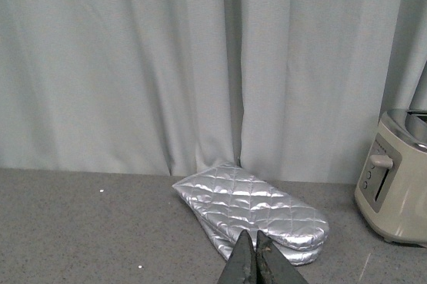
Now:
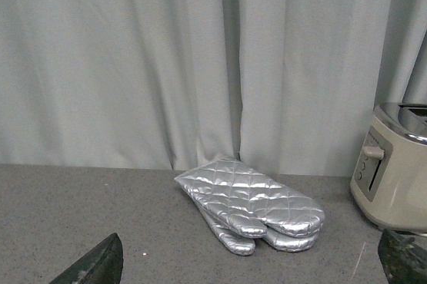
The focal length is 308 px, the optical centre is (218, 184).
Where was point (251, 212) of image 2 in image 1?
[252, 222]
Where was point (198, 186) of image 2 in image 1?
[196, 194]
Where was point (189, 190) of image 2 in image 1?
[188, 199]
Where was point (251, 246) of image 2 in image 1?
hidden
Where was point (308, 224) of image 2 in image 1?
[311, 237]
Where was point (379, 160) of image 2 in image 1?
[387, 169]
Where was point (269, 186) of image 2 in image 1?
[271, 194]
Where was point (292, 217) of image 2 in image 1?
[295, 229]
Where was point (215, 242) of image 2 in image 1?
[214, 254]
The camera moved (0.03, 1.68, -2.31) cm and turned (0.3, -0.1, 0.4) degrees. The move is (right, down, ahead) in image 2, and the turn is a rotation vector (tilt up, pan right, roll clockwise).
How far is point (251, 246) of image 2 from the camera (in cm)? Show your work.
In image 1: hidden, so can't triangulate
Depth by eye ≈ 47.8 cm
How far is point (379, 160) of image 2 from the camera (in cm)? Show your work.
In image 1: (387, 169)
Lens distortion: small
Corrected for the turn = (387, 169) rotated by (-0.3, 0.1, -0.4) degrees = (388, 169)
Disparity in x = 388 - 379 = 9 px, too small to triangulate
Depth by eye ≈ 50.0 cm
